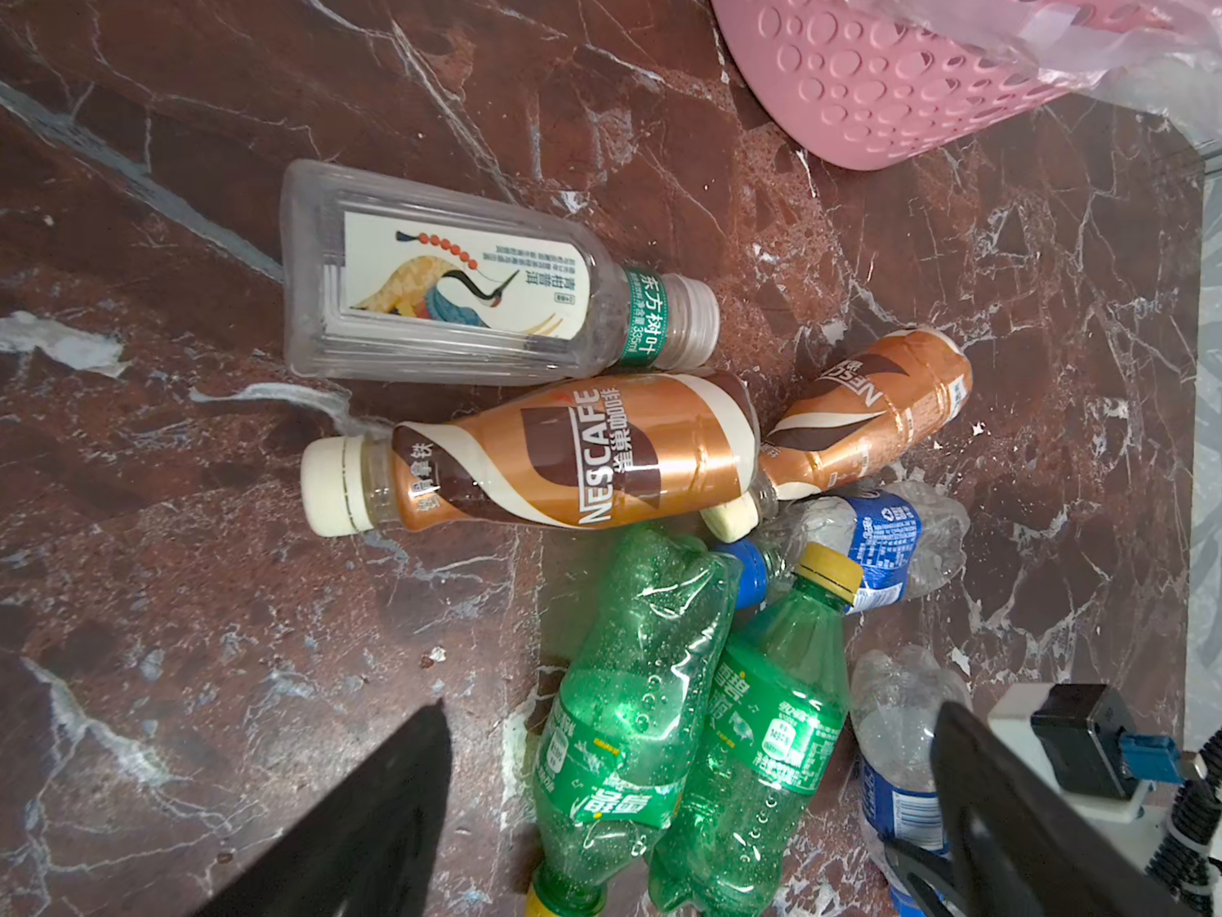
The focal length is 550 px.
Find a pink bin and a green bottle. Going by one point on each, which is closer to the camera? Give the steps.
Pink bin: pixel (875, 91), depth ≈ 27.2 cm
Green bottle: pixel (619, 744), depth ≈ 20.4 cm
Compare the depths: 20.4 < 27.2
Answer: green bottle
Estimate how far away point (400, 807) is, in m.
0.079
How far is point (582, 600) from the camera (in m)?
0.256
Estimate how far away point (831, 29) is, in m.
0.258
